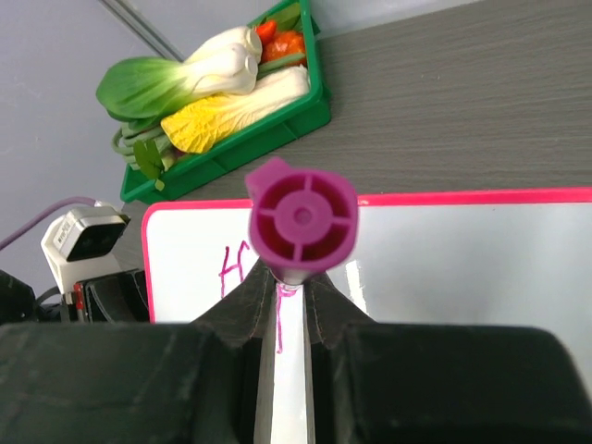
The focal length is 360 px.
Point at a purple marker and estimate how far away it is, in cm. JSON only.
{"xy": [302, 224], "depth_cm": 5.2}
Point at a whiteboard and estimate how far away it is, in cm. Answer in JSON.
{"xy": [500, 258], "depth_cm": 14.8}
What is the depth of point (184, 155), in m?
0.517
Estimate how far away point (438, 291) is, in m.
0.163
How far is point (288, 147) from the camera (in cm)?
50.1
